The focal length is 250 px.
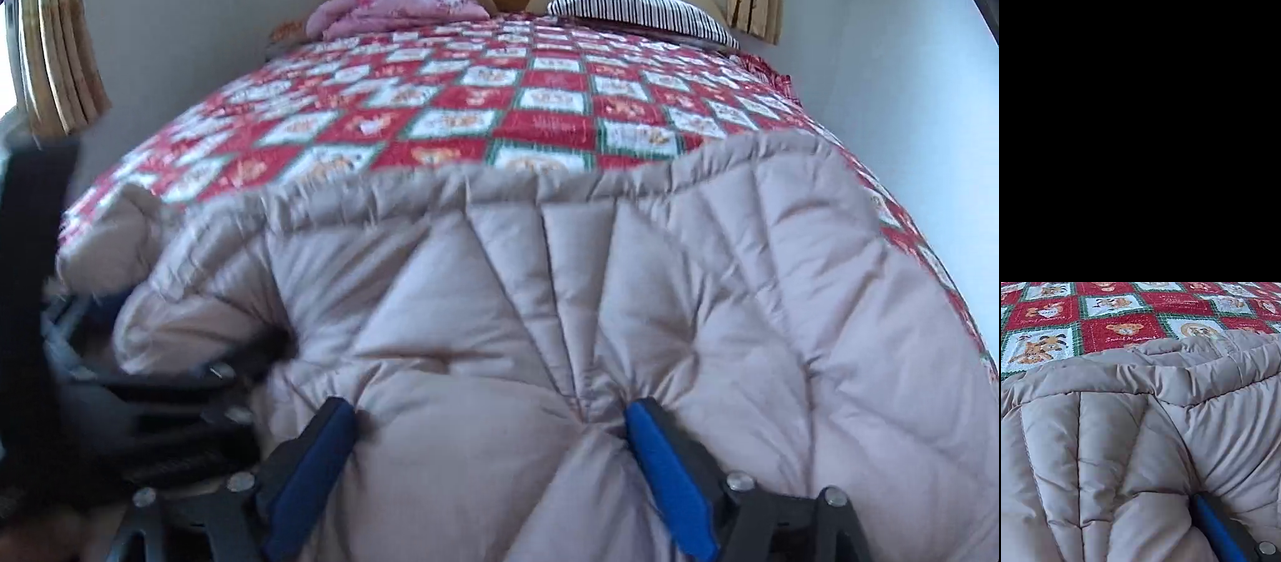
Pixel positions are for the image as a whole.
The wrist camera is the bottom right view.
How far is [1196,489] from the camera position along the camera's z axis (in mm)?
101

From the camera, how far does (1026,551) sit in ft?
0.200

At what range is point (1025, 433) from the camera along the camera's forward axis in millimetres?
83

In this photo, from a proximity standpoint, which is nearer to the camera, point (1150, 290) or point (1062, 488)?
point (1062, 488)

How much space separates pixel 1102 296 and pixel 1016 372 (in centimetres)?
18.4

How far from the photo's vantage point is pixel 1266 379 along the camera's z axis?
10.8cm

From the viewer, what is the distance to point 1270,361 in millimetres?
108

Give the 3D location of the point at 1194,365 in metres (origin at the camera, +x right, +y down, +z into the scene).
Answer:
(0.024, -0.024, 0.107)

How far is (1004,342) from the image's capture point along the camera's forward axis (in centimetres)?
20.9

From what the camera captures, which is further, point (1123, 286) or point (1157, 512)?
point (1123, 286)

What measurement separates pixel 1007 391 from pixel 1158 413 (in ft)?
0.206

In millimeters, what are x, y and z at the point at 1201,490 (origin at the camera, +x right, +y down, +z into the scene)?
(27, 28, 103)

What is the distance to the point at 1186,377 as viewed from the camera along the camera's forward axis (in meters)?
0.099

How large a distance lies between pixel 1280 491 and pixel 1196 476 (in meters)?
0.044

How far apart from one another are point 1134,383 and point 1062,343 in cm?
14.3

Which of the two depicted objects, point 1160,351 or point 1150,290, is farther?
point 1150,290

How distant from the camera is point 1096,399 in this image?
0.090 meters
